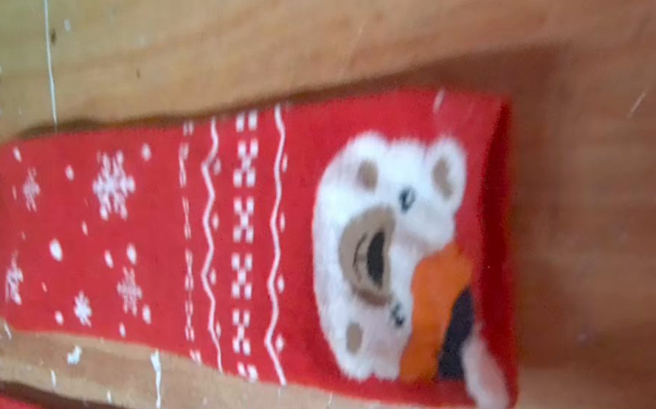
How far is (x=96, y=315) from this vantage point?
0.20 metres

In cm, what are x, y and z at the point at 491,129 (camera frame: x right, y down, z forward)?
(3.9, -1.6, 12.3)

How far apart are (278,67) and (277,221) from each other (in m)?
0.05

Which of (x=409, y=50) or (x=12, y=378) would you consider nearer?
(x=409, y=50)

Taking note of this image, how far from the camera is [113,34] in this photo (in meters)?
0.22

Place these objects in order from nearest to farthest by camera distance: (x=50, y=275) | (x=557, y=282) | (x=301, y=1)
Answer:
1. (x=557, y=282)
2. (x=301, y=1)
3. (x=50, y=275)

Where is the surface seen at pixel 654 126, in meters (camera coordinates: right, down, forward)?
(0.076, -0.016, 0.122)

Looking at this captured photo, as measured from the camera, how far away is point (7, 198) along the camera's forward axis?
23.9 cm

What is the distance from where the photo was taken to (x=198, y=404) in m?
0.18

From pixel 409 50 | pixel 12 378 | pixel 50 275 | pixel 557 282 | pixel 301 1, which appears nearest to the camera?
pixel 557 282

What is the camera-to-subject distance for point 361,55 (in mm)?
161

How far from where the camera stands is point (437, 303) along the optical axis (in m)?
0.12

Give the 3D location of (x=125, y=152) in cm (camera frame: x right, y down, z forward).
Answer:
(-8.0, -1.8, 20.0)

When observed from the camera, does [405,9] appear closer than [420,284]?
No

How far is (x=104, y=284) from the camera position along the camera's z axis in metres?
0.20

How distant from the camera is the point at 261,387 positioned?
0.556 ft

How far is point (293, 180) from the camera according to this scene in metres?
0.16

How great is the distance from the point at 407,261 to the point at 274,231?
0.156 feet

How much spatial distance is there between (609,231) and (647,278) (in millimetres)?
13

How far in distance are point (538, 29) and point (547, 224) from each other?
0.154ft

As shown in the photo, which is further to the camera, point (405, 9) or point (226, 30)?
point (226, 30)

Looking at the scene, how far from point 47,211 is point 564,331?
21.2 cm

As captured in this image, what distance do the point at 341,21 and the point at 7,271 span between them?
7.57 inches
